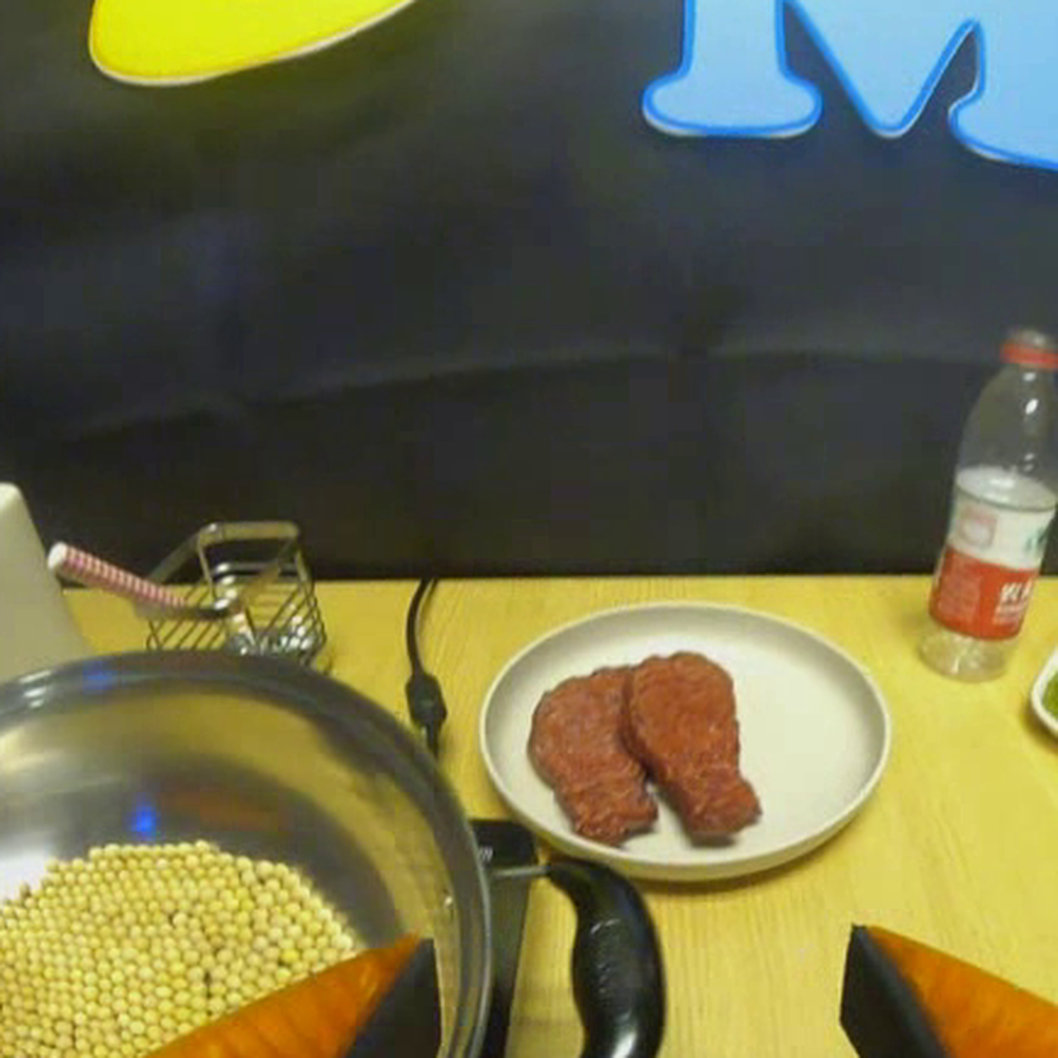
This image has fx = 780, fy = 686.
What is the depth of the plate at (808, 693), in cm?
38.5
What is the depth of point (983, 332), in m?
0.453
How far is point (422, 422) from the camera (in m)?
0.504
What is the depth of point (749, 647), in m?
0.454
